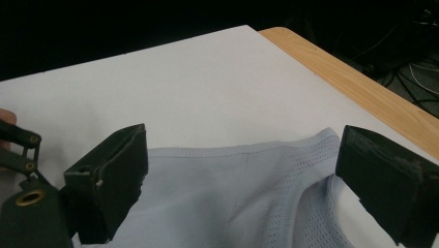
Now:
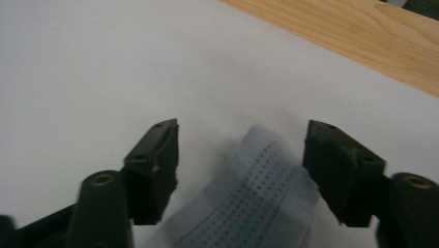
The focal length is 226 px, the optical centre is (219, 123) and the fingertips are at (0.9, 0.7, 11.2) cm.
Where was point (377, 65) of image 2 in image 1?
[409, 140]
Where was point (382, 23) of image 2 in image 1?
[420, 121]
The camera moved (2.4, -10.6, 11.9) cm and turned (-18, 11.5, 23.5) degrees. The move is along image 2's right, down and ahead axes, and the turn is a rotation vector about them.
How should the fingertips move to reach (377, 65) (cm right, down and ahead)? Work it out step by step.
Same point in image 1: (409, 140)
Lens distortion: small
Corrected for the turn = (409, 140) rotated by (18, -11.5, -23.5) degrees = (331, 7)
Shift in y = 7 - 65 = -58 px
Pixels from centre = 7 - 123 = -116 px
Depth = (focal length × move down - pixels from centre × move ahead) / shift = (226 × (-10.6) - (-116) × 11.9) / (-58) = (-2395.6 - (-1380.4)) / (-58) = -1015.2 / (-58) = 17.5 cm
Right of the camera ≈ 12.4 cm
Down from the camera ≈ -4.6 cm
Offset = (right, down, depth) - fingertips = (12.4, -4.6, 17.5) - (0.9, 0.7, 11.2) = (11.5, -5.3, 6.3) cm
Would the fingertips close on that exact spot? no
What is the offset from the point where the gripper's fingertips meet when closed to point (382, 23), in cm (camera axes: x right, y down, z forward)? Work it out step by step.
Same point in image 1: (420, 121)
Lens distortion: small
Corrected for the turn = (420, 121) rotated by (18, -11.5, -23.5) degrees = (337, -16)
Shift in x = 337 - 382 = -45 px
Pixels from centre = 337 - 219 = 118 px
Depth = (focal length × move right - pixels from centre × move ahead) / shift = (226 × 2.4 - 118 × 11.9) / (-45) = (542.4 - 1404.2) / (-45) = -861.8 / (-45) = 19.2 cm
Right of the camera ≈ 14.1 cm
Down from the camera ≈ -8.6 cm
Offset = (right, down, depth) - fingertips = (14.1, -8.6, 19.2) - (0.9, 0.7, 11.2) = (13.2, -9.3, 8.0) cm
Would the fingertips close on that exact spot? no
